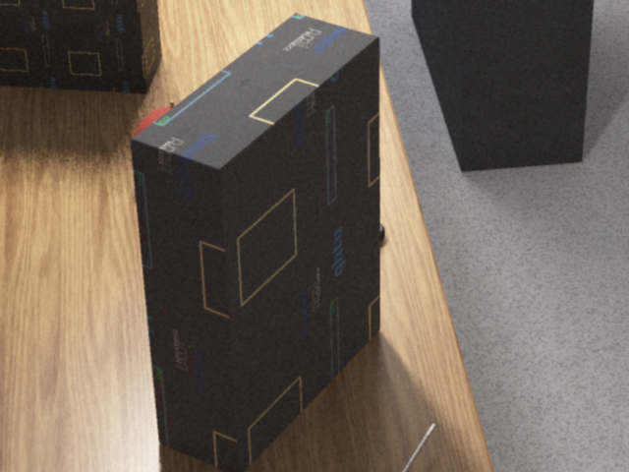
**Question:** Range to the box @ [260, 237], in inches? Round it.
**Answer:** 40 inches

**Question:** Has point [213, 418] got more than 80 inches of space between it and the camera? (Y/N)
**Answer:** N

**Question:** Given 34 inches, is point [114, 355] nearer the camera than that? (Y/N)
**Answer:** N

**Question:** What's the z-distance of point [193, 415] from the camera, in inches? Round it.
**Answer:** 42 inches

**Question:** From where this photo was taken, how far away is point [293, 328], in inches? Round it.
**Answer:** 43 inches

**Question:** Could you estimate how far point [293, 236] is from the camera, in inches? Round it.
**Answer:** 41 inches

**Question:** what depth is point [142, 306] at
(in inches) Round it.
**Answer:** 48 inches

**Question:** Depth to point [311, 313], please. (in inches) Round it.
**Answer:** 43 inches

